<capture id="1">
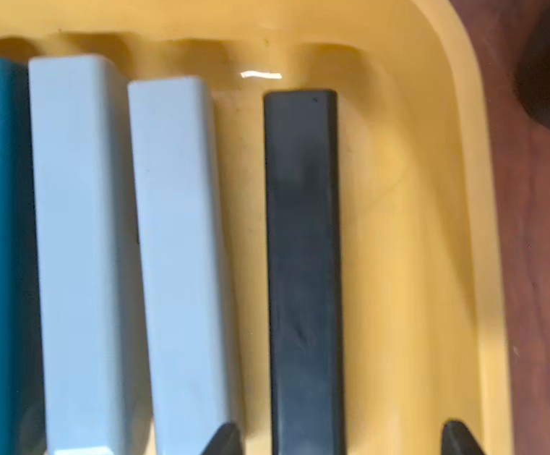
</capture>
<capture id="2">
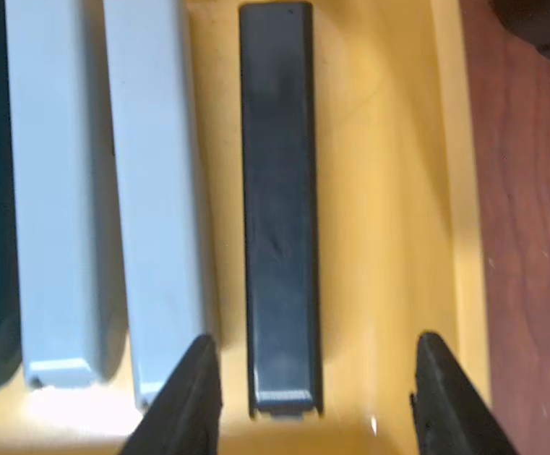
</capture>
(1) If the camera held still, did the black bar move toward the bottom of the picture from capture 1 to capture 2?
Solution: no
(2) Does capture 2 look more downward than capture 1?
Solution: yes
